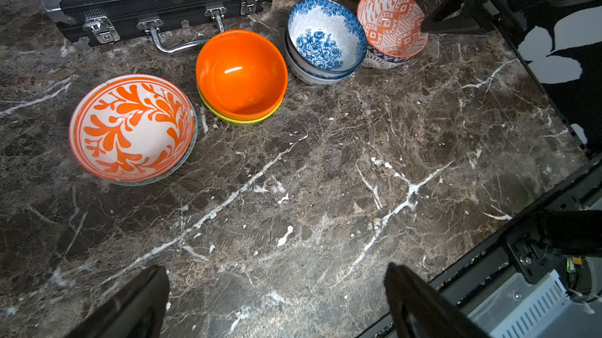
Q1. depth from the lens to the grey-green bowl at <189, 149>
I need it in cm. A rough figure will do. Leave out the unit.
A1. 24

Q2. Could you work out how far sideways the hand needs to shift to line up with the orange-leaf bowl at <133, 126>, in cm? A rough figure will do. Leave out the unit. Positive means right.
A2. -17

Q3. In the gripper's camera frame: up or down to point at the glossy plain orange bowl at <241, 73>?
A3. up

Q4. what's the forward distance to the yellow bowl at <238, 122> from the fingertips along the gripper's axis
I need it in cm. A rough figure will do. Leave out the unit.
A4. 19

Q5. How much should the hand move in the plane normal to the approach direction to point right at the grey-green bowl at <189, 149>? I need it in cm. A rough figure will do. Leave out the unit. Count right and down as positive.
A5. -9, 2

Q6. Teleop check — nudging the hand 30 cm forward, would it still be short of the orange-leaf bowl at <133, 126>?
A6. No.

